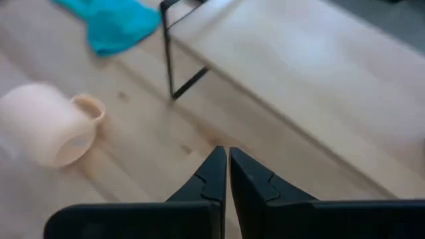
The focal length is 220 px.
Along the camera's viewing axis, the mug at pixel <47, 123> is 253mm out.
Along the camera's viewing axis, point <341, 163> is 202mm out.
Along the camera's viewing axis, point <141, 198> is 302mm out.
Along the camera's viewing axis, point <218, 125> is 363mm out.
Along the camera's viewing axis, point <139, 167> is 320mm out.
